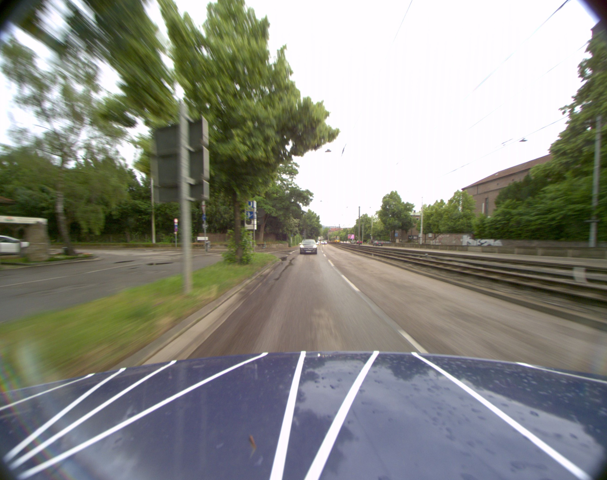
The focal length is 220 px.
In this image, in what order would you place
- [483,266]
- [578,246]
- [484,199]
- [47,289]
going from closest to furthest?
[47,289] < [483,266] < [578,246] < [484,199]

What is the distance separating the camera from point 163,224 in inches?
1201

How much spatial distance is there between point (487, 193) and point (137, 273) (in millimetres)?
78125

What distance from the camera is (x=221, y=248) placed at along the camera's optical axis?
29.3m

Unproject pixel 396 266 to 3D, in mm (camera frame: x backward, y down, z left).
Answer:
(-12073, 1481, -5189)

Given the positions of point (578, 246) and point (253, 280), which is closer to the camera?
point (253, 280)

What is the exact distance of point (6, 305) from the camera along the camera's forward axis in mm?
5291

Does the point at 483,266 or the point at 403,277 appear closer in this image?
the point at 403,277

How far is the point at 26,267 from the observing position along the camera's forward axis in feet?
37.6

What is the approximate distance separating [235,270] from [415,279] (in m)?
7.67

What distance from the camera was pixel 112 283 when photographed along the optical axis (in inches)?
307

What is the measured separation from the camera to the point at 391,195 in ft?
210

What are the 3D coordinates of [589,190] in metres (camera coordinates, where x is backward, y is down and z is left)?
(-16.69, -3.78, -22.03)

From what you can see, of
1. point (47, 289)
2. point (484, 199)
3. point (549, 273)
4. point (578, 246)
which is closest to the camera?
point (47, 289)

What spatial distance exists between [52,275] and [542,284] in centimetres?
2018

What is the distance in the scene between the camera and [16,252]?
1579 cm

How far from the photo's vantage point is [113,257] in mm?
17649

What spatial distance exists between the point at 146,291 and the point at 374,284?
7.48 meters

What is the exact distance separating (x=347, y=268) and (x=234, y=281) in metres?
6.95

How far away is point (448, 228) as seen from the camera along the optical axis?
145ft

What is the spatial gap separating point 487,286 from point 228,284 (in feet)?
26.8

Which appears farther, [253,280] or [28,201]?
[28,201]

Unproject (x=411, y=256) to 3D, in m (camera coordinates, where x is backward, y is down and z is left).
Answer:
(-17.93, 1.41, -8.97)
